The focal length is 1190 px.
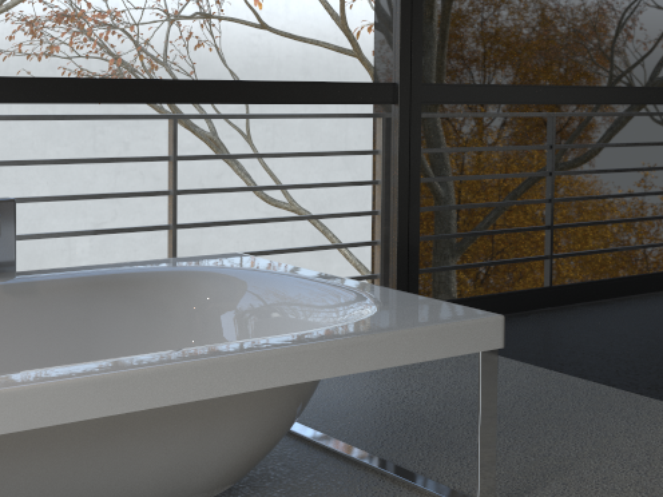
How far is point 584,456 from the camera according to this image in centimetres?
347

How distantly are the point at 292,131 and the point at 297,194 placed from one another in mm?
359

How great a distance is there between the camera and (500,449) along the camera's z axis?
11.6 ft

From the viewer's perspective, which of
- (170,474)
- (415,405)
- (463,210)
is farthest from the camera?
(463,210)

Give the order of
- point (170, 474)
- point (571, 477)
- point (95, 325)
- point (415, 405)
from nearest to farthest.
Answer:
point (170, 474) → point (571, 477) → point (95, 325) → point (415, 405)

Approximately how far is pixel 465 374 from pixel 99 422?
207cm

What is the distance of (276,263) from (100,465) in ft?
3.97

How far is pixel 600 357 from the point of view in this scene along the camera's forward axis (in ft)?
14.0

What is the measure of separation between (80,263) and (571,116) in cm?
269

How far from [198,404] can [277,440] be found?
37cm

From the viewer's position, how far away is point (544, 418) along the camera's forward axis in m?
3.86

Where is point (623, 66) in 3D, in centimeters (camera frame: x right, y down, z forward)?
(103, -64, 407)

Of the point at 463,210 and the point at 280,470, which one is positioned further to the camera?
the point at 463,210

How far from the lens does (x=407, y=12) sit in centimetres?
503

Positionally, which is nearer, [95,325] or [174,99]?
[95,325]

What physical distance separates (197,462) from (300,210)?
58.5 ft

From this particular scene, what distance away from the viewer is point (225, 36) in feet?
21.1

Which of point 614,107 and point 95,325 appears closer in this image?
point 95,325

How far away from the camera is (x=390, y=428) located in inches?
148

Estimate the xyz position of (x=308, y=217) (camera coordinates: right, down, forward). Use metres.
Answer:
(-0.17, -0.23, 8.70)

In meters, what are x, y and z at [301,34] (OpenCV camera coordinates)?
(-0.18, -1.24, 6.83)

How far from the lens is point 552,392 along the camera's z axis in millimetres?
4187

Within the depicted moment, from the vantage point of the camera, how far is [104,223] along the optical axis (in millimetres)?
5932
